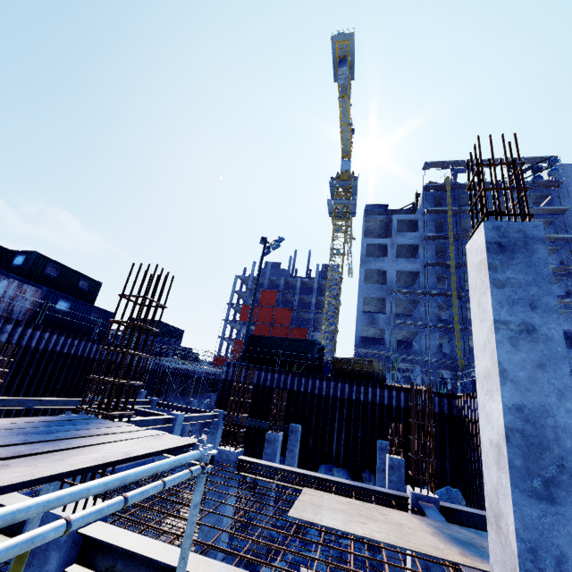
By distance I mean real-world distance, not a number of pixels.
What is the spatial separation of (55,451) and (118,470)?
14.7 m

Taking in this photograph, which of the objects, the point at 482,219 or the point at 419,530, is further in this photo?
the point at 419,530

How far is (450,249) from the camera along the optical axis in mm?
35094

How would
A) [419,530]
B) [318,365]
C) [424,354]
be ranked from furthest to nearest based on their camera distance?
[424,354] → [318,365] → [419,530]

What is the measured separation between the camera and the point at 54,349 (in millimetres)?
17344

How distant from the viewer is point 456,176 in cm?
4119

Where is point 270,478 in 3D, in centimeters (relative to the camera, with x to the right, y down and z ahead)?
(-42, 511, 759)

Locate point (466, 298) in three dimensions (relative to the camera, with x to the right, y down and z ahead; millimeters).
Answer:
(20819, 1498, 33062)

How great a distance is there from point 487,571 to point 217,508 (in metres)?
6.00

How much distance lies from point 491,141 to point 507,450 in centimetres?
385

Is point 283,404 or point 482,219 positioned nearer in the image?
point 482,219

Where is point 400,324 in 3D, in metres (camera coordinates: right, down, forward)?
(14.05, 4.76, 35.00)

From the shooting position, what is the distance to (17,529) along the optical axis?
11.8 feet

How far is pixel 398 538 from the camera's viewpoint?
14.3 feet

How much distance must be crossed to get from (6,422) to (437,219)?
4491 centimetres

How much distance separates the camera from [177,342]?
36.4 m

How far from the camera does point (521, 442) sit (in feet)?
8.66

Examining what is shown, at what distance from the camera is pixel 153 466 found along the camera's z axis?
1782 millimetres

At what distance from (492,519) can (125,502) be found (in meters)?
3.38

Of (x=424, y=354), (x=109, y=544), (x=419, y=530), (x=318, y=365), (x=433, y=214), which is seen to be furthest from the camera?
(x=433, y=214)

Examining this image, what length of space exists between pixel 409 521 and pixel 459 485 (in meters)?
15.1

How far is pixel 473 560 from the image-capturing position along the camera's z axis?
13.2 ft
